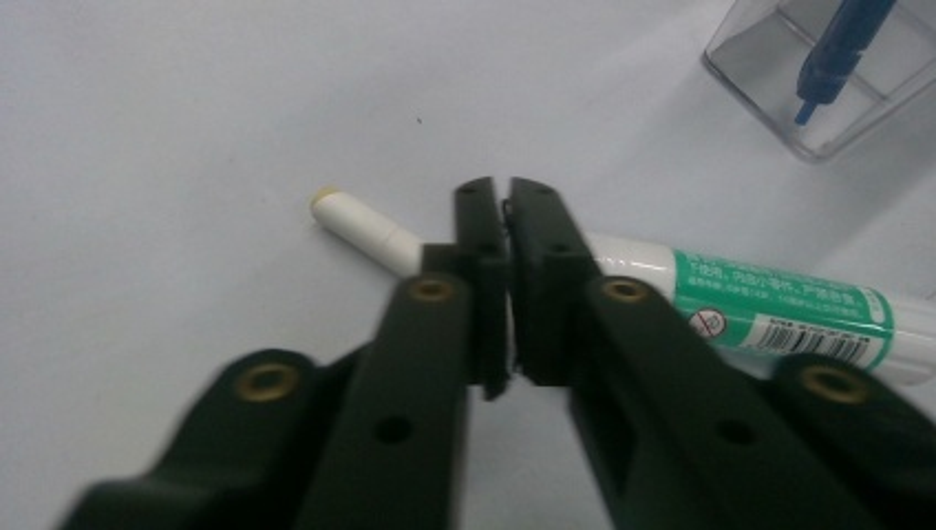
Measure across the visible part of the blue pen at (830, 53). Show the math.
Actual size ≈ 1.3 cm
Endpoints: (817, 45), (855, 68)
Size in the image = √((855 − 817)² + (68 − 45)²) = 44 px
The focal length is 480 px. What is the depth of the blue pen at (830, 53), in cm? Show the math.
Depth = focal length × actual size / size in the image = 480 × 1.3 / 44 = 14.2 cm
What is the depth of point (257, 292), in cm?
14.8
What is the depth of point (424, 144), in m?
0.167
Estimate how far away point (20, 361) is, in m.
0.139
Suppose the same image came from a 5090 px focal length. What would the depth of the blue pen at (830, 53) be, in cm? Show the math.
Depth = focal length × actual size / size in the image = 5090 × 1.3 / 44 = 150.4 cm
